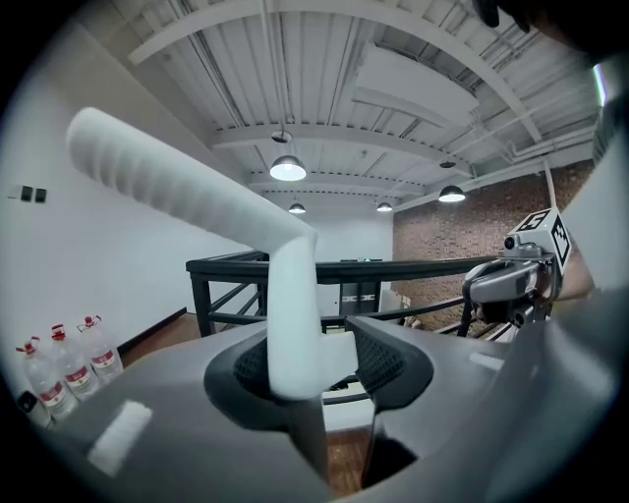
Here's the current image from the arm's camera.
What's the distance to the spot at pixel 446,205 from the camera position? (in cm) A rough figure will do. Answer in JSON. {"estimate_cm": 335}
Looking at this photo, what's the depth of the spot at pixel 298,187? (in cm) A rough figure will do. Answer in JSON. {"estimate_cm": 484}
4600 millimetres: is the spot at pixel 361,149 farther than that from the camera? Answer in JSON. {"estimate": false}
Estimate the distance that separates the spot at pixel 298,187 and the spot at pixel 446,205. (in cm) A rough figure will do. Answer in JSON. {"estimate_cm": 469}
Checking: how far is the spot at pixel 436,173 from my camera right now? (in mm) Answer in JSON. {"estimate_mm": 3146}
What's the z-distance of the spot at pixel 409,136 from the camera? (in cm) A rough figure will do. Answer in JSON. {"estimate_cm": 201}
